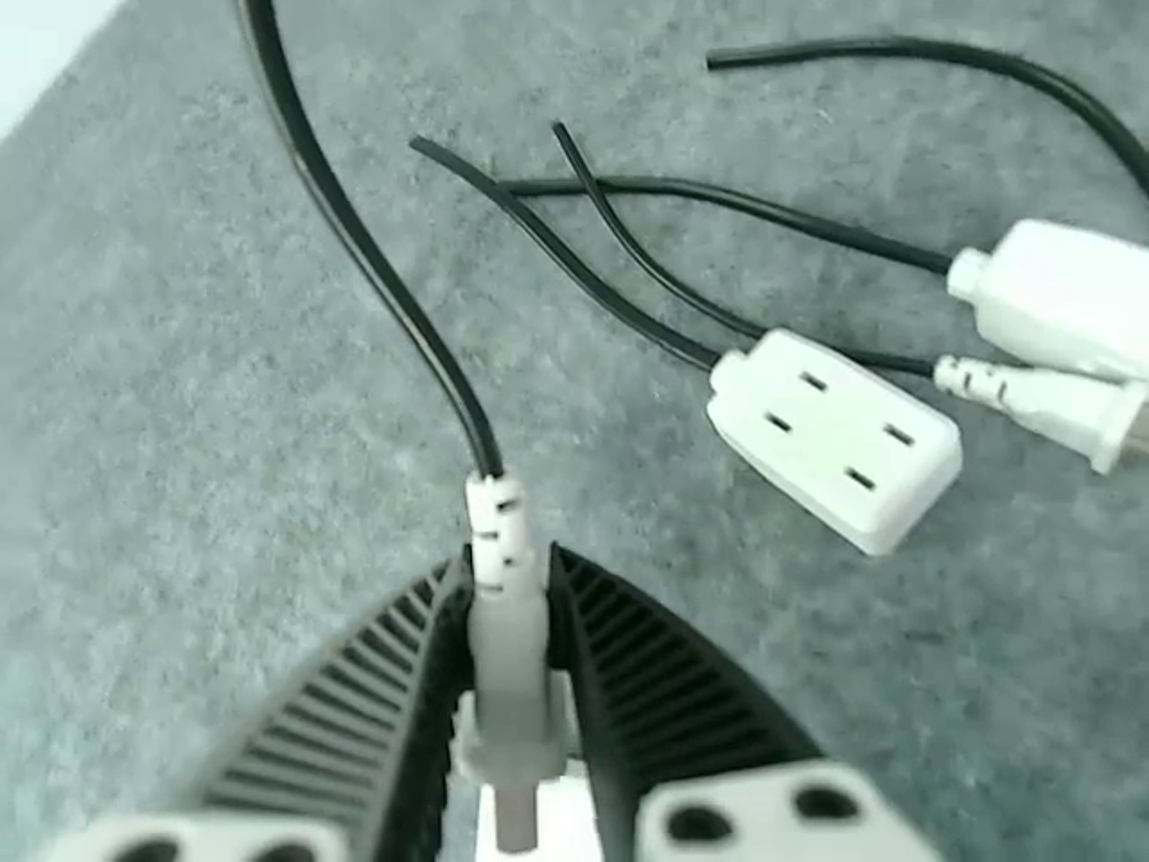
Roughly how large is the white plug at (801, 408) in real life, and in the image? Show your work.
True size ≈ 5.6 cm
Edges: (726, 354), (932, 504)
Size in the image = sqrt((932 - 726)^2 + (504 - 354)^2) = 255 px
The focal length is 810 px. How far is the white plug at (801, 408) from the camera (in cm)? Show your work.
Distance from the camera = focal length * true size / size in the image = 810 * 5.6 / 255 = 17.8 cm
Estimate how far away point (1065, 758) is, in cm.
16.2
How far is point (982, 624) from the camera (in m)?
0.173
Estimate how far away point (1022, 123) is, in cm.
19.7
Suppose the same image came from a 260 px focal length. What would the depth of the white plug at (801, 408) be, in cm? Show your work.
Distance from the camera = focal length * true size / size in the image = 260 * 5.6 / 255 = 5.7 cm
